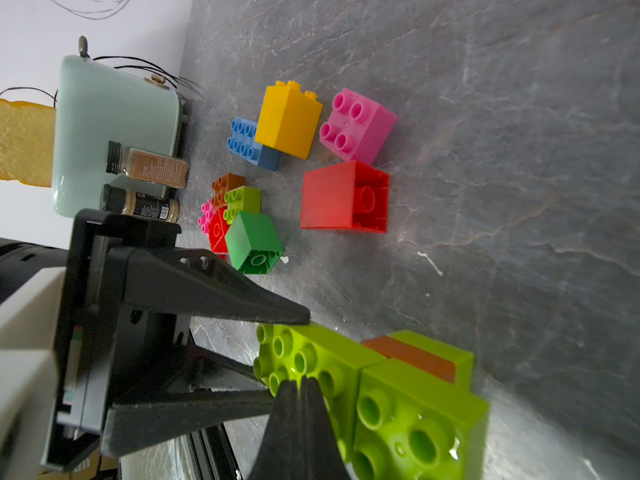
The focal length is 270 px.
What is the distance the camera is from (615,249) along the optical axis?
0.095 m

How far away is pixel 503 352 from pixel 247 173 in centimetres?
24.3

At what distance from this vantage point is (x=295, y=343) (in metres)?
0.116

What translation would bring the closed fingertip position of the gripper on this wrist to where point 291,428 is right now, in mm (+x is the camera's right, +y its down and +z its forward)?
(0, -4, -25)

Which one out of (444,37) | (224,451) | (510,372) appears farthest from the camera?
(224,451)

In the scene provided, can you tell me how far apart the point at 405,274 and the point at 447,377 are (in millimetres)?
54

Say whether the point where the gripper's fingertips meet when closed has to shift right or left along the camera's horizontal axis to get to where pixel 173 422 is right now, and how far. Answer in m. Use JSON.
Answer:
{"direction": "left", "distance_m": 0.053}

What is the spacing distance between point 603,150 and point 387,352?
98 mm

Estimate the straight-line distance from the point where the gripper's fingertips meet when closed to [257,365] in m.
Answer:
0.043

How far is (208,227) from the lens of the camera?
28.3 cm

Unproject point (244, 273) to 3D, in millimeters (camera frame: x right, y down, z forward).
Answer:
(-64, 26, 219)

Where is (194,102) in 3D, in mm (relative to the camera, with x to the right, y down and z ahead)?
(-204, -208, 417)

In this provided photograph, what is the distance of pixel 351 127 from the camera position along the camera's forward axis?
154 mm

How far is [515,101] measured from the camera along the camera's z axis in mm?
117

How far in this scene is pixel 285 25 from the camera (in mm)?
242

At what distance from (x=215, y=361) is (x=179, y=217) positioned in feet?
1.120

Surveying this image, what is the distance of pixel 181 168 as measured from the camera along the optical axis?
40.1cm

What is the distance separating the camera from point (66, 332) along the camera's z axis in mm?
97

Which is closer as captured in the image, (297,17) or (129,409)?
(129,409)

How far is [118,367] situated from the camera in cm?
10.3

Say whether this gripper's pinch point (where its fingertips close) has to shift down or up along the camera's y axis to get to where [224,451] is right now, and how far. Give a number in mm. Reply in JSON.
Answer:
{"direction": "down", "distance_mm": 158}

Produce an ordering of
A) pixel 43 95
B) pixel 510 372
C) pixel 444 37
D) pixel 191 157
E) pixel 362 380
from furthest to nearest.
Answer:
1. pixel 43 95
2. pixel 191 157
3. pixel 444 37
4. pixel 510 372
5. pixel 362 380

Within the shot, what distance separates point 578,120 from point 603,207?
30 mm

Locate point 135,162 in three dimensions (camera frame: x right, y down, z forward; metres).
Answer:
(-0.262, -0.102, 0.358)

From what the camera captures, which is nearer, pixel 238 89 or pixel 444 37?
pixel 444 37

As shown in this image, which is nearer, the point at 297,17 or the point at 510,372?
the point at 510,372

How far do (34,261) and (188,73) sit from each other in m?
0.448
